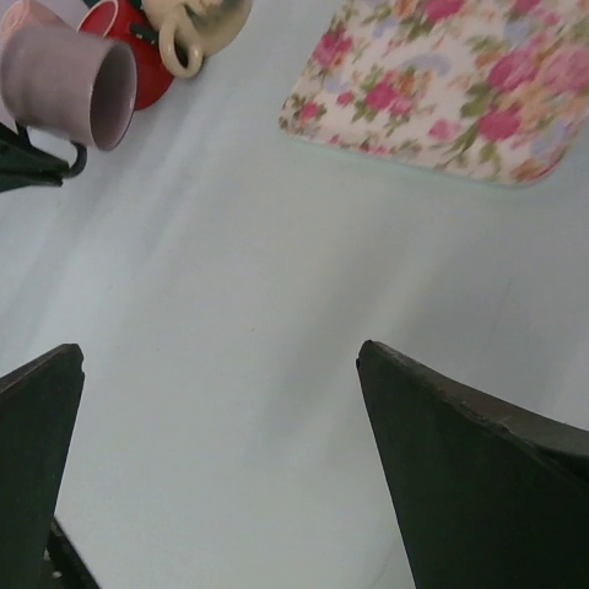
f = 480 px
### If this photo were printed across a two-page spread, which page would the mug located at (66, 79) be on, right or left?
left

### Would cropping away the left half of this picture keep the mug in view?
no

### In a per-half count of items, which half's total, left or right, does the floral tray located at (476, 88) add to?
right

